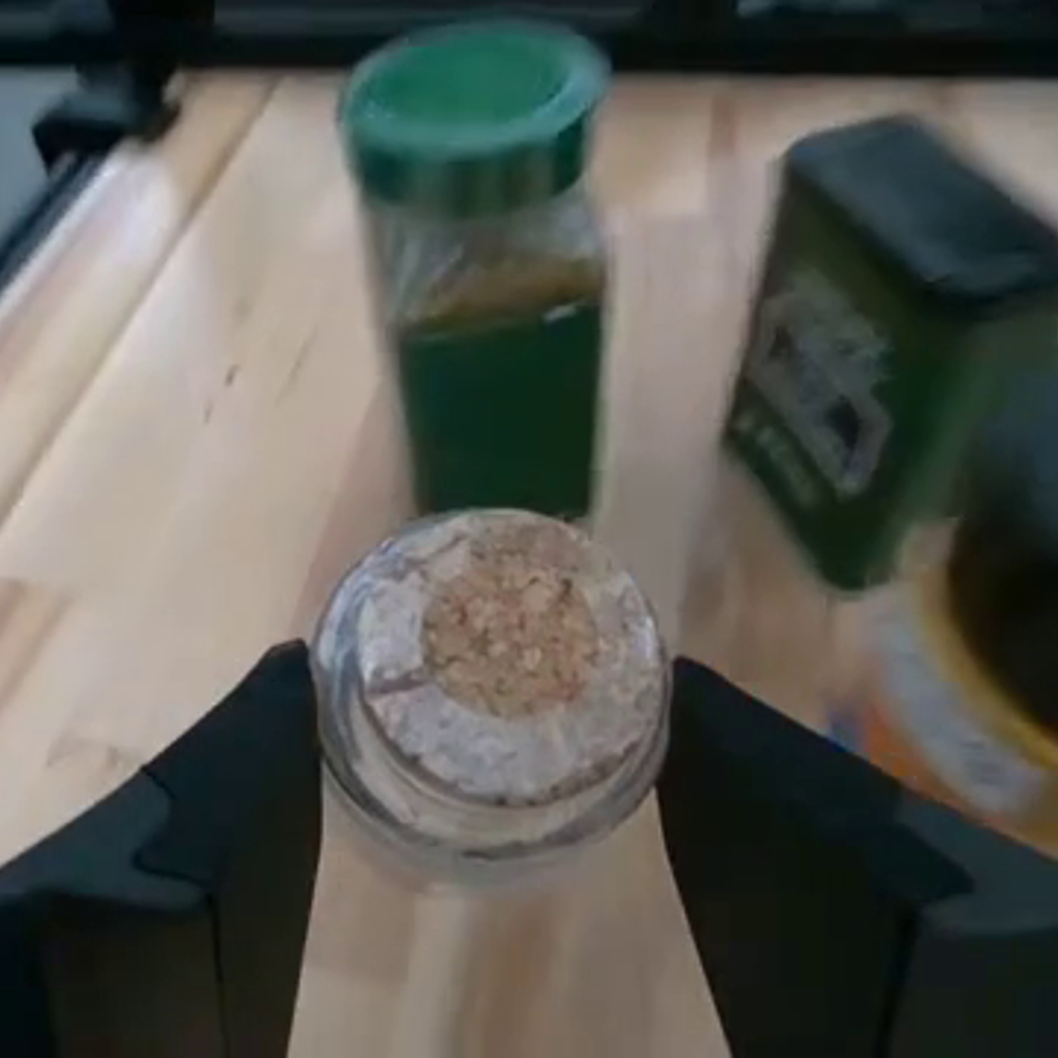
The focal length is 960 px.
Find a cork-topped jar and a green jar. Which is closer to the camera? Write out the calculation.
Cork-topped jar: pixel (489, 636), depth ≈ 9.4 cm
Green jar: pixel (468, 101), depth ≈ 16.0 cm
Depths: 9.4 < 16.0
Closer: cork-topped jar
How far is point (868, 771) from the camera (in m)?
0.077
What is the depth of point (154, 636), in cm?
22.8
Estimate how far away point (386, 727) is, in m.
0.090
